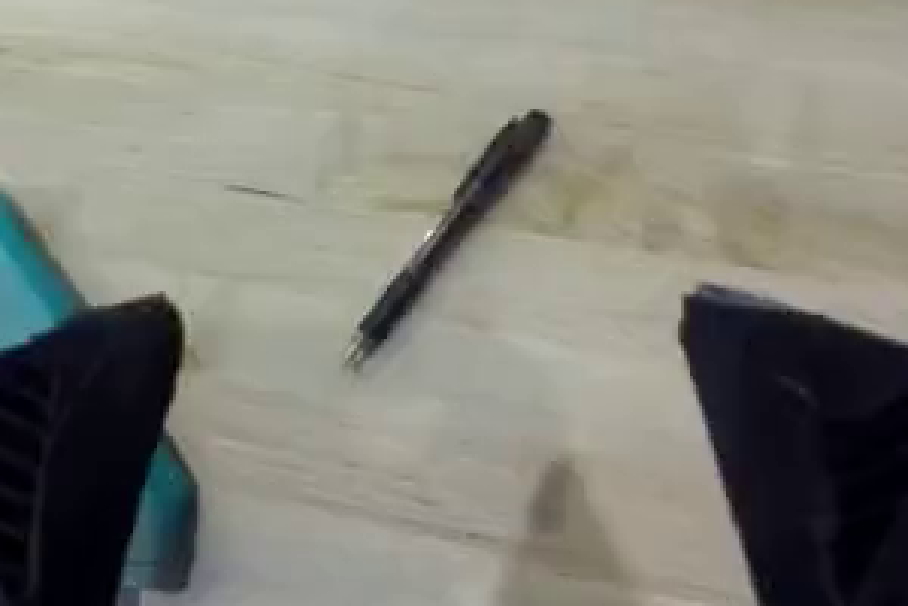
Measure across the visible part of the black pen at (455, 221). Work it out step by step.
Actual span ≈ 14.0 cm
Edge pixels: (346, 361), (541, 113)
Apparent span = √((541 - 346)² + (361 - 113)²) = 315 px
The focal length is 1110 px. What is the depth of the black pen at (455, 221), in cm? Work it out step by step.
Distance from the camera = focal length · actual span / apparent span = 1110 · 14.0 / 315 = 49.3 cm
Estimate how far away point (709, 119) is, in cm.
48.8
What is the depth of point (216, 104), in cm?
54.6
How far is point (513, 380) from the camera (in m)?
0.471
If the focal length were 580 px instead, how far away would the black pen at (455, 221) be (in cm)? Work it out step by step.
Distance from the camera = focal length · actual span / apparent span = 580 · 14.0 / 315 = 25.8 cm
